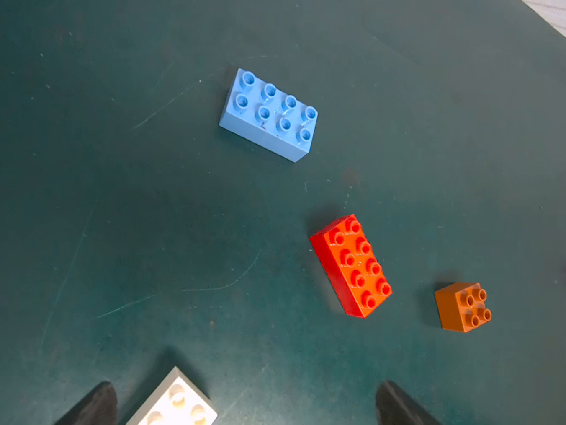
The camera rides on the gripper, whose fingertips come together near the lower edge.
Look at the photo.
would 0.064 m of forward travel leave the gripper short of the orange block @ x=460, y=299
yes
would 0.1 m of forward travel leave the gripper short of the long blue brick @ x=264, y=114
yes
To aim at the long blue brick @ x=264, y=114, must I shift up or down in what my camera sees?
up
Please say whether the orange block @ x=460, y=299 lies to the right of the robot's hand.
yes
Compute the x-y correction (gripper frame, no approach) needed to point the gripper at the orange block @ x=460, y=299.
right: 0.173 m and down: 0.051 m
